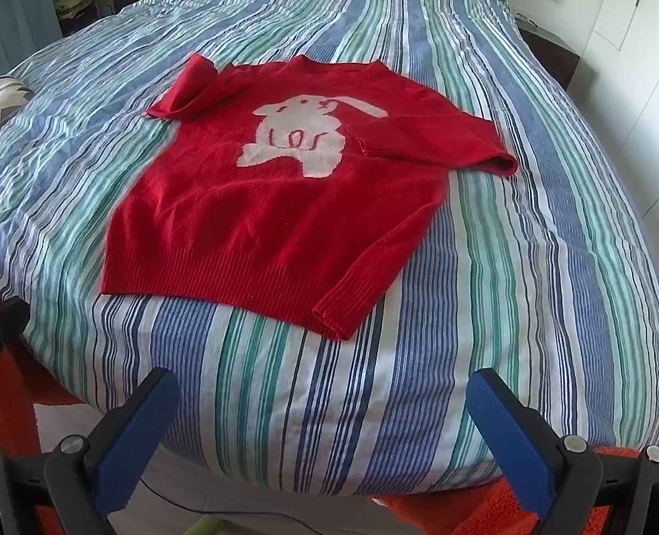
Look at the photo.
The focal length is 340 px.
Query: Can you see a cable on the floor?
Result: Yes, a thin dark one.
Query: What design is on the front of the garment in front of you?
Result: It has a white animal shape on the front.
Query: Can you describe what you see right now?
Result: A red knit sweater with a white animal shape lies on a bed with blue, green and white striped bedding, with two gripper fingers in the foreground.
Query: The sweater at pixel (273,220): less than 0.2 meters from camera? True or false?
Result: False.
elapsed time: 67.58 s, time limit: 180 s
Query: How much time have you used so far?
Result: 67.58 s
